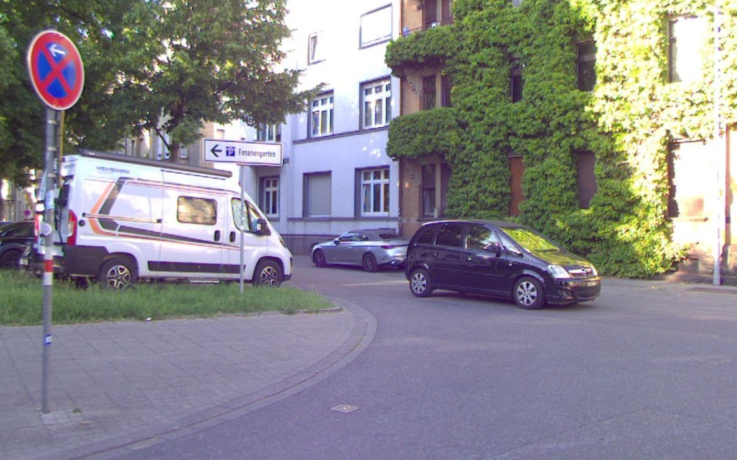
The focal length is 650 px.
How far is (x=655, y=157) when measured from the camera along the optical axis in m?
18.8

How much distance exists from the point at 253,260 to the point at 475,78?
12.3m

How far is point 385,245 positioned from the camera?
22138mm

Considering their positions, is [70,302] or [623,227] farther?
[623,227]

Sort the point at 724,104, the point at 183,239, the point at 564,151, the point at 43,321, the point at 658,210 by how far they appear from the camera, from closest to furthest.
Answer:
1. the point at 43,321
2. the point at 183,239
3. the point at 724,104
4. the point at 658,210
5. the point at 564,151

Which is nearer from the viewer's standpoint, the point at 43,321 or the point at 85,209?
the point at 43,321

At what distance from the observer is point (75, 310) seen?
29.4 feet

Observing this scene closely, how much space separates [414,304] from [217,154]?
437 centimetres

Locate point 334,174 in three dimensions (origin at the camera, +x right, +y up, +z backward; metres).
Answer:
(-1.63, 2.48, -29.66)

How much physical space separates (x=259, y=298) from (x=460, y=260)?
4.21 m

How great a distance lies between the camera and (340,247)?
77.5 ft

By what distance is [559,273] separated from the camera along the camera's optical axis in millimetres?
12089

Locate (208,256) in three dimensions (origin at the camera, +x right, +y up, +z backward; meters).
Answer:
(-3.32, -0.53, -13.19)

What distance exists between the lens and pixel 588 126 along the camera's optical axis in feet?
65.5

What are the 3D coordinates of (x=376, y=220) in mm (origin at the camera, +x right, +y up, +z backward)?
(326, 398, -27665)

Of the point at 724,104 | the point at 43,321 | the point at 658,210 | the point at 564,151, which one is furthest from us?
the point at 564,151

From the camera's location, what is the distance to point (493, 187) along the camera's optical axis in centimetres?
2255

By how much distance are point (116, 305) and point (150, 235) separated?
10.2 feet

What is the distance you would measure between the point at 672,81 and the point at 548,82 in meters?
3.83

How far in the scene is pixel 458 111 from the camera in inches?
918

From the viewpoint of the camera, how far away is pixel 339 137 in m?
29.4

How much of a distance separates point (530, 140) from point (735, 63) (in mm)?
6126

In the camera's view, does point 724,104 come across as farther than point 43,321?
Yes
